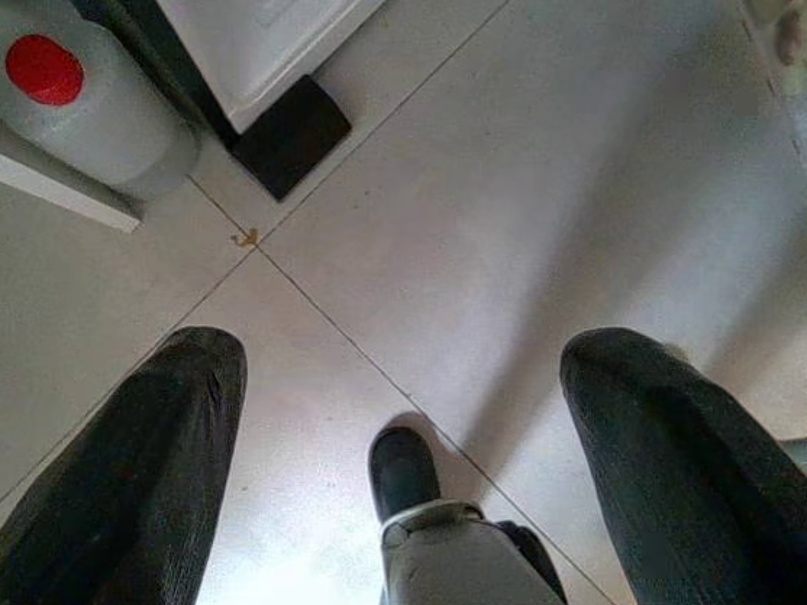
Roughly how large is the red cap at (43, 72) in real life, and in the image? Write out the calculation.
True span ≈ 3.8 cm
Edges: (26, 96), (61, 48)
Apparent span = √((61 - 26)² + (96 - 48)²) = 59 px
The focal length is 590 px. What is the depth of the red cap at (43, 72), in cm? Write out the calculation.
Distance = focal length · true span / apparent span = 590 · 3.8 / 59 = 38.0 cm
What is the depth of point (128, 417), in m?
0.068
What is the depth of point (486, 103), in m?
0.627
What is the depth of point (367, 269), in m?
0.624
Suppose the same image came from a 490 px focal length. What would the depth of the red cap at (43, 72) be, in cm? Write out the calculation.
Distance = focal length · true span / apparent span = 490 · 3.8 / 59 = 31.6 cm
